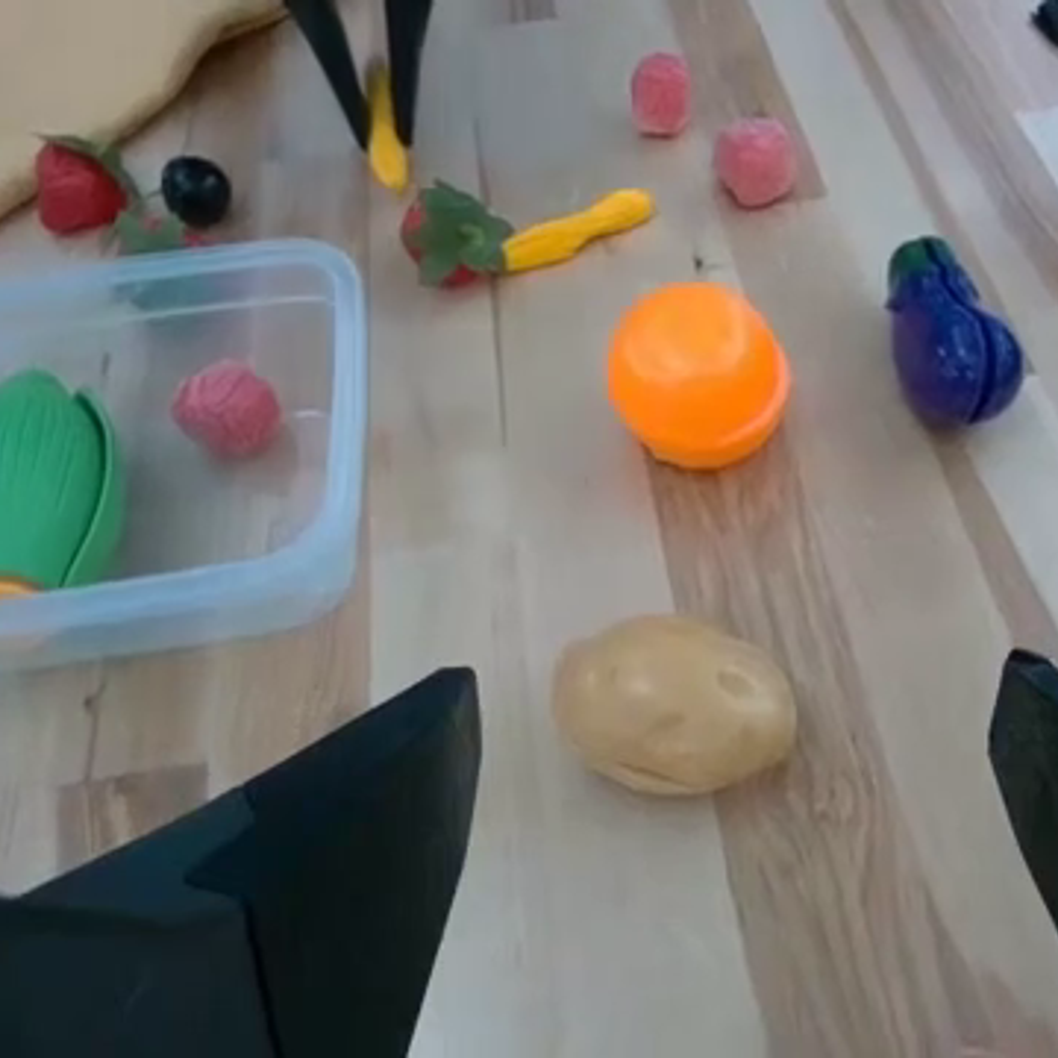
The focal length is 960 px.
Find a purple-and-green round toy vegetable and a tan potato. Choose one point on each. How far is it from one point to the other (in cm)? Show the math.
Purple-and-green round toy vegetable: at (956, 342), depth ≈ 28.2 cm
Tan potato: at (674, 700), depth ≈ 22.4 cm
Difference across the image ≈ 12.9 cm
Depth difference = 28.2 − 22.4 = 5.8 cm
Total distance = √(difference across the image² + depth difference²) = √(12.9² + 5.8²) = 14.1 cm
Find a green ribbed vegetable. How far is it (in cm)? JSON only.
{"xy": [22, 480], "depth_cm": 25.7}
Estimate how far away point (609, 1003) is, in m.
0.220
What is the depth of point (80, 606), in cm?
22.2
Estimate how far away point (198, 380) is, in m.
0.294
